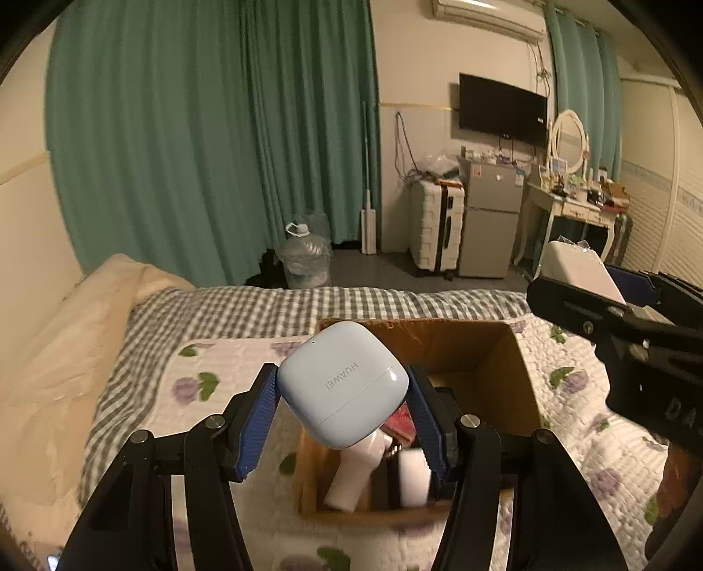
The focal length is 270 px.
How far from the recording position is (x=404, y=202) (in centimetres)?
193.2

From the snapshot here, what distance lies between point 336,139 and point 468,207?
1071mm

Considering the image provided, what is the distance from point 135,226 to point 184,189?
0.337 m

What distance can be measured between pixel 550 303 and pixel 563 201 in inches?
74.40

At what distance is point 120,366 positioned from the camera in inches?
13.50

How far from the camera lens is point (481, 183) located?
1.390 meters

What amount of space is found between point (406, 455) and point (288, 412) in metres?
0.152

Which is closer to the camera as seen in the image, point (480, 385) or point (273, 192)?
point (480, 385)

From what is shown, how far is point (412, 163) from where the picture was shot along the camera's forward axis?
1.747m

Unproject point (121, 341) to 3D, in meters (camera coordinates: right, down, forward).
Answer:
(-0.430, 0.078, 0.395)

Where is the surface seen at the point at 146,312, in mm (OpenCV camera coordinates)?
(-415, 25, 469)

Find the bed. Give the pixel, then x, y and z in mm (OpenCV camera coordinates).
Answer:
(229, 365), at (-160, 91, 355)

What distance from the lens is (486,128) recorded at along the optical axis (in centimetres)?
142.6

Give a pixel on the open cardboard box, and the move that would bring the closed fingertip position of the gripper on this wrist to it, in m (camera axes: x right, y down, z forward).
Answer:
[505,352], offset (0.191, 0.025, 0.139)

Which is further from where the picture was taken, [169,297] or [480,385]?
[169,297]

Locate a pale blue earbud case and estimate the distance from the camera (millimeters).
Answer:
(344, 383), 100 millimeters

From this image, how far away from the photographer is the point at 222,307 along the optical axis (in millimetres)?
466

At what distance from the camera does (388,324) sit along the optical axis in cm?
27.6

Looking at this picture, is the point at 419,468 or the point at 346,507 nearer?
the point at 346,507

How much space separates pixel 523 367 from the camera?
23.0 centimetres
